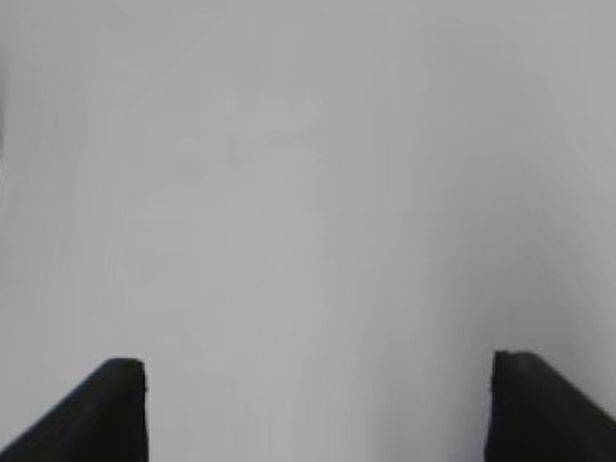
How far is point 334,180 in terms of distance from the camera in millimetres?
425

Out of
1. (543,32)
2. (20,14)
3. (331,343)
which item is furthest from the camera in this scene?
(20,14)

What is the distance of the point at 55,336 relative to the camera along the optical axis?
0.409 m

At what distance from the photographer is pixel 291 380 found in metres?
0.372

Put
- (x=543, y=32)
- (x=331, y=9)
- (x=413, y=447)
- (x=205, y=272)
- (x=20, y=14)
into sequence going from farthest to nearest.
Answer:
(x=20, y=14), (x=331, y=9), (x=543, y=32), (x=205, y=272), (x=413, y=447)

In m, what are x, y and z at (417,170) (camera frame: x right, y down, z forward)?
(0.061, -0.034, 0.419)

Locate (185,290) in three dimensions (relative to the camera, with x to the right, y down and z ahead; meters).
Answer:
(-0.067, 0.032, 0.408)

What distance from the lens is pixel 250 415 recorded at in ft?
1.204

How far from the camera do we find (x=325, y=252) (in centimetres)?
40.3

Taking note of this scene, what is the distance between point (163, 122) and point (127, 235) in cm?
8.0

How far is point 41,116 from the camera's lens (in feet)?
1.610

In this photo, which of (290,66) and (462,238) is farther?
(290,66)

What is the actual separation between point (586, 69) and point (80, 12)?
1.116 ft

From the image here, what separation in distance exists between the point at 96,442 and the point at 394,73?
15.28 inches

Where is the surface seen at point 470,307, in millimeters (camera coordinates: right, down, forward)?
(82, 38, 373)

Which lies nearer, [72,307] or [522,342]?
[522,342]

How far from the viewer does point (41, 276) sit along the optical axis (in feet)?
1.409

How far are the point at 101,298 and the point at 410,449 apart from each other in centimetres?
18.8

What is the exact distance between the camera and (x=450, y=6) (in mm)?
476

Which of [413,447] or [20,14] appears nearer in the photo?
[413,447]

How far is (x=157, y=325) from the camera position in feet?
1.314

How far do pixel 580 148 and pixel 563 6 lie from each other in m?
0.106

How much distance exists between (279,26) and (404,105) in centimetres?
10.8
